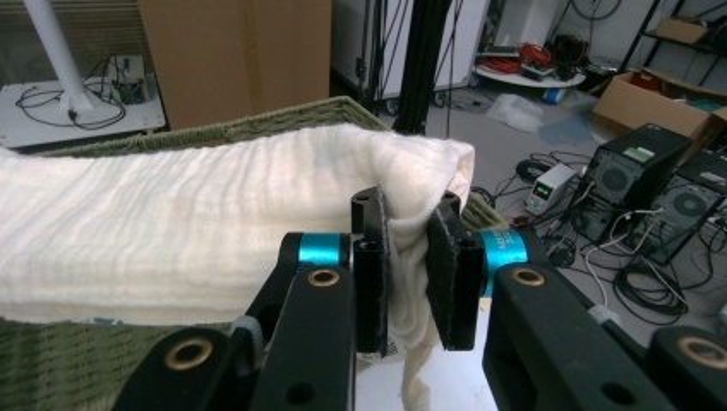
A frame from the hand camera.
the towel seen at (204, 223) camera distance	5.1 inches
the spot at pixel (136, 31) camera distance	81.4 inches
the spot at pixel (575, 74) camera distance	100.7 inches
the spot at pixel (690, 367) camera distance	1.9 inches
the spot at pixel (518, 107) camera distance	91.0 inches
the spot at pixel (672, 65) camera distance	93.8 inches
